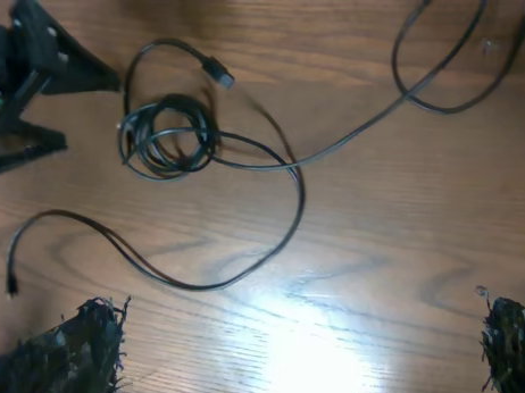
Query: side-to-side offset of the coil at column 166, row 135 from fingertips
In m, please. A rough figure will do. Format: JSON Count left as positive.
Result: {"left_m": 0.15}
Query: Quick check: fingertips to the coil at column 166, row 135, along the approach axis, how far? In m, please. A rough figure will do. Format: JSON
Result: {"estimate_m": 0.35}
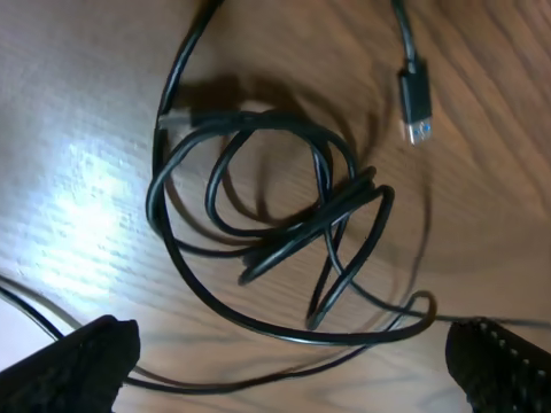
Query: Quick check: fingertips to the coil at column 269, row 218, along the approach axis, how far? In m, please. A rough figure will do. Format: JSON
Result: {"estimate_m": 0.12}
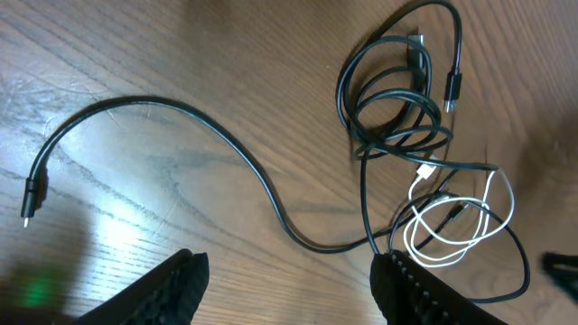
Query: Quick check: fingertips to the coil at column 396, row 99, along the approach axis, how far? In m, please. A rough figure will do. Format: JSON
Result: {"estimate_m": 0.21}
